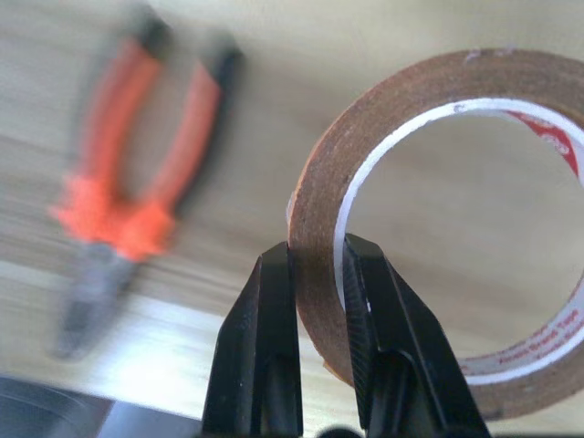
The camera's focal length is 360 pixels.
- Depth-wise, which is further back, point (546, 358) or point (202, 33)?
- Point (202, 33).
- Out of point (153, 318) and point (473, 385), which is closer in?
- Point (473, 385).
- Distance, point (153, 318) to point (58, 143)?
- 3.6 in.
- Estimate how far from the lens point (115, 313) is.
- 6.5 in.
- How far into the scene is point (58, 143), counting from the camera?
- 6.4 in.
